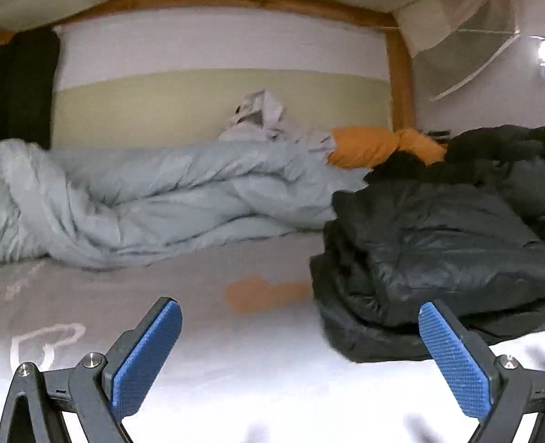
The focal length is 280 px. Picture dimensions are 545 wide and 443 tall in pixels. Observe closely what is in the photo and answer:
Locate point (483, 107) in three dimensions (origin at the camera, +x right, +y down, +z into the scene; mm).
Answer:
(754, -417, 754)

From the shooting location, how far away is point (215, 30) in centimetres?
90.0

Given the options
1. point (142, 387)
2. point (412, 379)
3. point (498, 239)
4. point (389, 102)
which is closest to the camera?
point (142, 387)

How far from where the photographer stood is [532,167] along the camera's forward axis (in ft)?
1.081

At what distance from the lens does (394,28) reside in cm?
99.3

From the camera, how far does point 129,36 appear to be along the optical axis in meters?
0.810

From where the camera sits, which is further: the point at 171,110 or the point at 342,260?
the point at 171,110

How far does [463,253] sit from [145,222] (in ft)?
1.831

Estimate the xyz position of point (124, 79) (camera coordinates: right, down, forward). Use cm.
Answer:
(-55.6, -51.2, 84.6)

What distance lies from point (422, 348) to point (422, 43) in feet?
3.852

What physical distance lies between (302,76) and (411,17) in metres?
0.575

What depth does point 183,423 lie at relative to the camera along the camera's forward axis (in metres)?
0.177

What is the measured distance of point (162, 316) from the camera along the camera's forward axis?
9.8cm

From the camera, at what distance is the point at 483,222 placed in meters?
0.249

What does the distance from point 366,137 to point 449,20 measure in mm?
604

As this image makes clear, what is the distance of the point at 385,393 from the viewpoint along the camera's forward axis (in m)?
0.193

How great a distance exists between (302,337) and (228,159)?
460 mm

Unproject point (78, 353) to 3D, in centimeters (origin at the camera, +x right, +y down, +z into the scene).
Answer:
(-23.7, 15.7, 25.3)

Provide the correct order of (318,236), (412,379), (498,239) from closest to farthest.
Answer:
(412,379) → (498,239) → (318,236)

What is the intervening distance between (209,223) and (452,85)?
0.964 metres

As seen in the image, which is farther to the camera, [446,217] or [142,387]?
[446,217]

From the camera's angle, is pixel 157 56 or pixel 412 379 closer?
pixel 412 379

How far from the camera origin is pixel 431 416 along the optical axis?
15.3 cm
